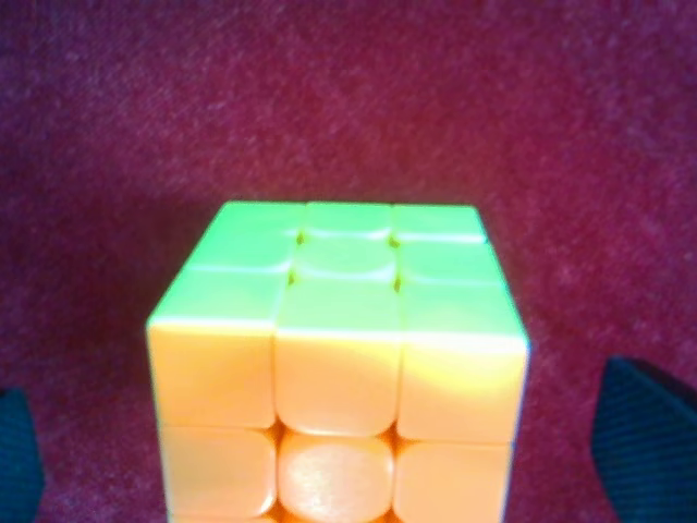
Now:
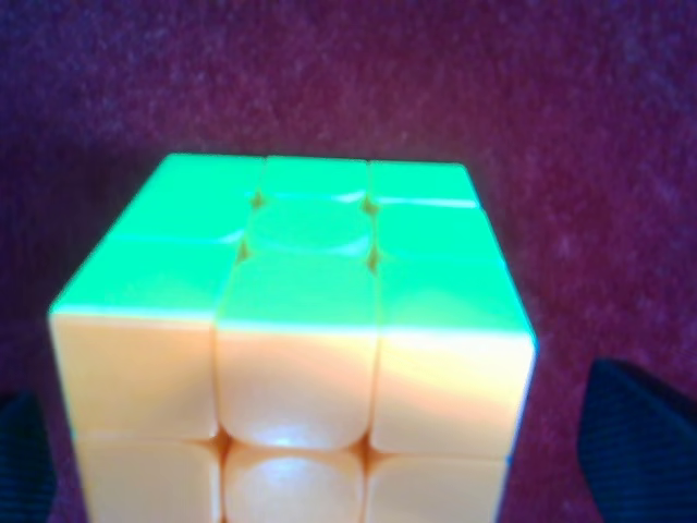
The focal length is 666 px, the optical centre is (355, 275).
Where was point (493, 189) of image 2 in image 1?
[500, 226]
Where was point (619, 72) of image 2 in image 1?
[602, 127]
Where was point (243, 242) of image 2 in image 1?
[291, 270]
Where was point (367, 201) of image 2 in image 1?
[392, 236]
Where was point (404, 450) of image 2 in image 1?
[425, 437]
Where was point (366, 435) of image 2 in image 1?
[394, 424]
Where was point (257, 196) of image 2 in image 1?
[300, 235]
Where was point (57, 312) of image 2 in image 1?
[152, 323]
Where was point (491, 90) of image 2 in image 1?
[494, 144]
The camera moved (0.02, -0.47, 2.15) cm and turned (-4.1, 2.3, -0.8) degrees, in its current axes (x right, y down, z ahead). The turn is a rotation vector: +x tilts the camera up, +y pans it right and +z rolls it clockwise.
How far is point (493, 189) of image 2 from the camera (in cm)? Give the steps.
Match in image 1: (500, 226)
Lens distortion: small
With the camera's turn undone = (500, 226) rotated by (4.1, -2.3, 0.8) degrees = (474, 180)
Parallax in x = 474 - 493 = -19 px
Pixels from centre = 474 - 355 = 119 px
Depth = (focal length * move right - pixels from centre * move ahead) / parallax = (666 * 0.02 - 119 * 2.15) / (-19) = (13.32 - 255.85) / (-19) = -242.53 / (-19) = 12.8 cm
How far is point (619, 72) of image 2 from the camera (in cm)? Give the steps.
Match in image 1: (602, 127)
Lens distortion: small
With the camera's turn undone = (602, 127) rotated by (4.1, -2.3, 0.8) degrees = (579, 82)
Parallax in x = 579 - 619 = -40 px
Pixels from centre = 579 - 355 = 224 px
Depth = (focal length * move right - pixels from centre * move ahead) / parallax = (666 * 0.02 - 224 * 2.15) / (-40) = (13.32 - 481.6) / (-40) = -468.28 / (-40) = 11.7 cm
